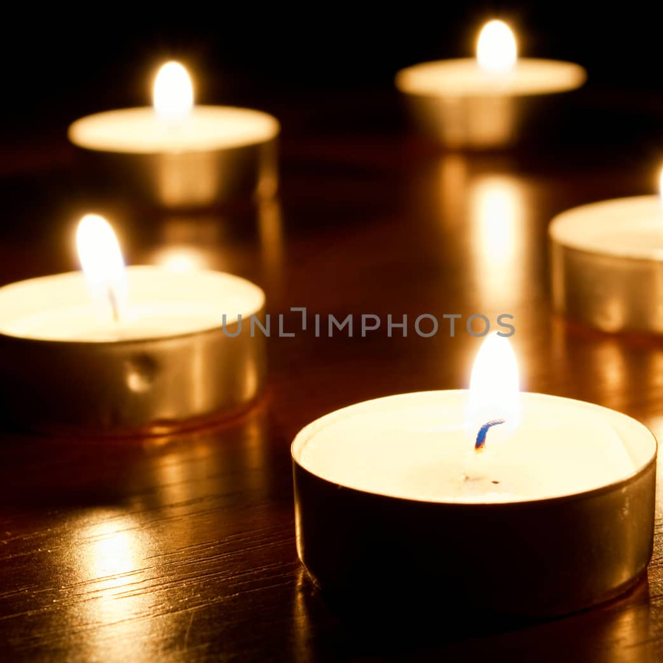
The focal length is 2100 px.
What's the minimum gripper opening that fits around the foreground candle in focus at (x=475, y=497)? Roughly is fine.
Around 4 centimeters, I'd say.
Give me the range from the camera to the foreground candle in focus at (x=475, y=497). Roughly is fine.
Close to 23 centimeters.
